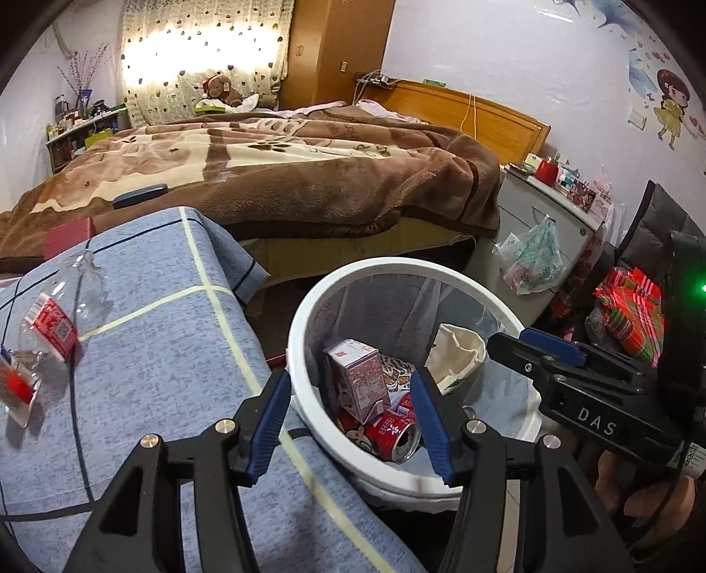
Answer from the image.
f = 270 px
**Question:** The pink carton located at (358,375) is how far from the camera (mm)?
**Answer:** 234 mm, roughly.

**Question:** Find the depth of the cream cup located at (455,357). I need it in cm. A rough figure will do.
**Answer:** I'd say 30 cm.

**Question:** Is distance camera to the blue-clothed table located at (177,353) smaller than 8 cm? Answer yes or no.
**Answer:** no

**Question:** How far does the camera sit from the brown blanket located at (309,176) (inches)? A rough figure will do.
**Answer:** About 22 in.

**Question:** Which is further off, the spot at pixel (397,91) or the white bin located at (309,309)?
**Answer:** The more distant is the spot at pixel (397,91).

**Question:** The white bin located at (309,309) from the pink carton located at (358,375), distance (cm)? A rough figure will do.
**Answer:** It comes to 7 cm.

